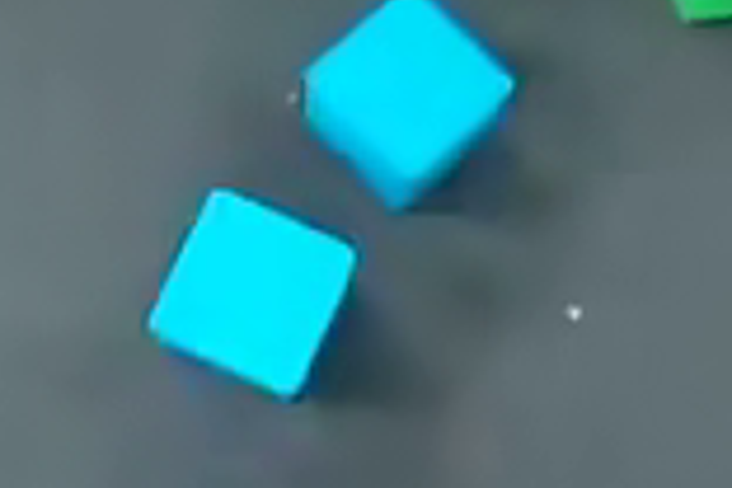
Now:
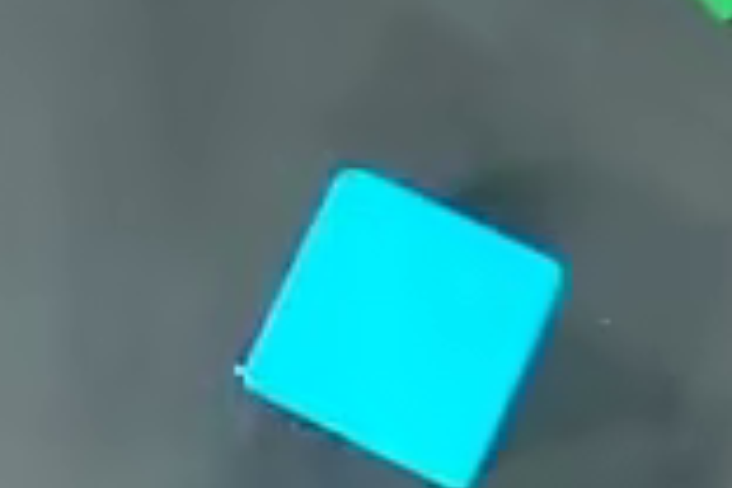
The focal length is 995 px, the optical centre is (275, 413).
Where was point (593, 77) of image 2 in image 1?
[582, 19]
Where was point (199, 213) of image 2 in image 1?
[302, 2]
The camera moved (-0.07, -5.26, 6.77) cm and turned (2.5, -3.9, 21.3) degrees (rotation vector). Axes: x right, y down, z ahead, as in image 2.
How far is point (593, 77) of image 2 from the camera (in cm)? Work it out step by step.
Match in image 1: (582, 19)
Lens distortion: too large to triangulate
Depth ≈ 14.3 cm
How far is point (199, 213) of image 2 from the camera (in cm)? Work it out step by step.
Match in image 1: (302, 2)
Lens distortion: too large to triangulate
Depth ≈ 14.9 cm
